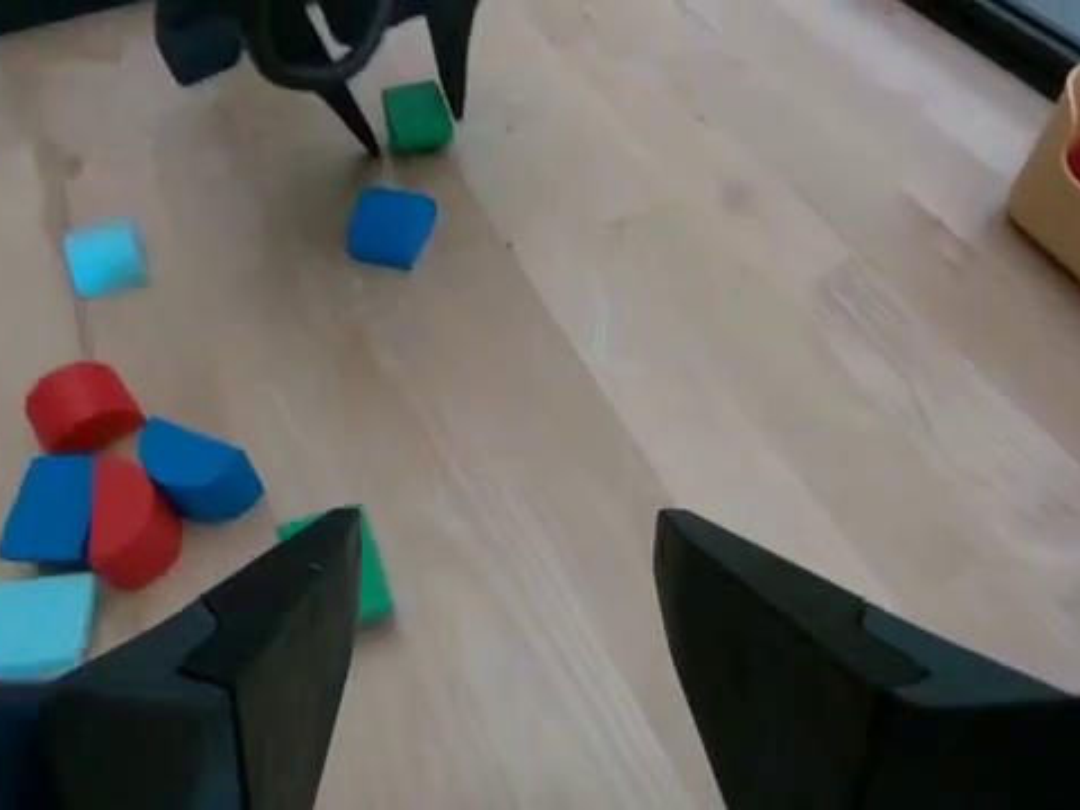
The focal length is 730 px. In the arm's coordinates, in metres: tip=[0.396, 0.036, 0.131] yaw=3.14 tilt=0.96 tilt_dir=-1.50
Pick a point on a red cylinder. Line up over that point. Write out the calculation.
Red cylinder: at (82, 408)
Spot straight below the gripper: (520, 724)
Offset right in the image ~ -0.155 m
Offset up in the image ~ 0.108 m
Image right, in the arm's axes = (cos(yaw), sin(yaw)) = (cos(3.14), sin(3.14)) = (-1.000, 0.002)
Image up, in the arm's axes = (-sin(yaw), cos(yaw)) = (-0.002, -1.000)
Move = offset right * image right + offset up * image up = -0.155 * (-1.000, 0.002) + 0.108 * (-0.002, -1.000) = (0.155, -0.108) m
New position = tip + move = (0.396, 0.036) + (0.155, -0.108) = (0.551, -0.072) m
Length of the move = sqrt(0.155**2 + (-0.108)**2) = 0.189 m
Lined up before moving (within 0.02 m)? 0.189 >= 0.02, so no
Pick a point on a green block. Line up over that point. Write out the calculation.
Green block: at (417, 111)
Spot straight below the gripper: (520, 724)
Offset right in the image ~ -0.031 m
Offset up in the image ~ 0.278 m
Image right, in the arm's axes = (cos(yaw), sin(yaw)) = (cos(3.14), sin(3.14)) = (-1.000, 0.002)
Image up, in the arm's axes = (-sin(yaw), cos(yaw)) = (-0.002, -1.000)
Move = offset right * image right + offset up * image up = -0.031 * (-1.000, 0.002) + 0.278 * (-0.002, -1.000) = (0.030, -0.278) m
New position = tip + move = (0.396, 0.036) + (0.030, -0.278) = (0.426, -0.242) m
Length of the move = sqrt(0.030**2 + (-0.278)**2) = 0.280 m
Lined up before moving (within 0.02 m)? 0.280 >= 0.02, so no
